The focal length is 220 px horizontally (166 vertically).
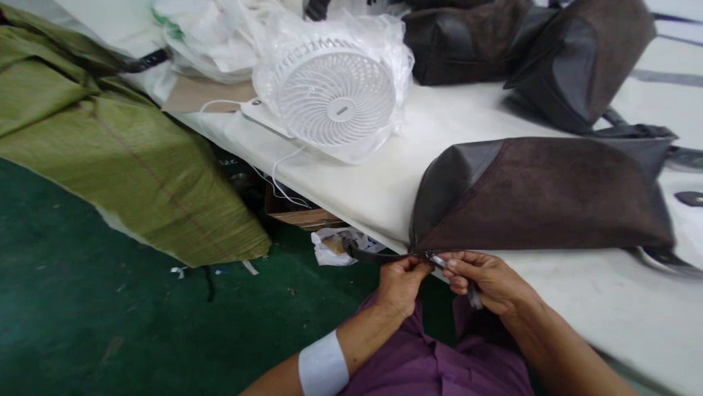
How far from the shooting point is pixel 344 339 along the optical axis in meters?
0.249

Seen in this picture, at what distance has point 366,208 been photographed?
38.1 centimetres

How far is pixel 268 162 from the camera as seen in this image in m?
0.483

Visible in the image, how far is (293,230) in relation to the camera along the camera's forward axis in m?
1.239

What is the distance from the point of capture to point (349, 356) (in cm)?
24.2

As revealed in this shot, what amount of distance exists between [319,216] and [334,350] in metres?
0.728

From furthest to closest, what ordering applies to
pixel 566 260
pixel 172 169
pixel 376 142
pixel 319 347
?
pixel 172 169, pixel 376 142, pixel 566 260, pixel 319 347

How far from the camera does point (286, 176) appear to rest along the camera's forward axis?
1.542 feet

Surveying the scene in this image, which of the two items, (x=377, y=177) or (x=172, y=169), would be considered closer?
(x=377, y=177)

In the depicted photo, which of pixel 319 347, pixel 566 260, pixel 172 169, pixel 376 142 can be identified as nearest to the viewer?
pixel 319 347

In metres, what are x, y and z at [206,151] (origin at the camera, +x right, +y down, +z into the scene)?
(-0.428, -0.182, 0.724)

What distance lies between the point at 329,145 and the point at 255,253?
101.3 cm

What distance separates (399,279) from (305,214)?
2.144 ft

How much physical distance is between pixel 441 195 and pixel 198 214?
87.1 cm

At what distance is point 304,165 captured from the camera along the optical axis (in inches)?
17.22

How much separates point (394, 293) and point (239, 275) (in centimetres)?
116.0

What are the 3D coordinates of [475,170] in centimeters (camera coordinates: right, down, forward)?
(15.2, -4.5, 25.7)

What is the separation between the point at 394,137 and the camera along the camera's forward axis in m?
0.455

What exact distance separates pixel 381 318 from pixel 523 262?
0.232 metres

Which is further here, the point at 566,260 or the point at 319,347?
the point at 566,260

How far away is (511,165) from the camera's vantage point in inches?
10.06

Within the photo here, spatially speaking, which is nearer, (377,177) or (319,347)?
(319,347)

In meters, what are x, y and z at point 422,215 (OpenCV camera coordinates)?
(0.098, 0.032, 0.291)
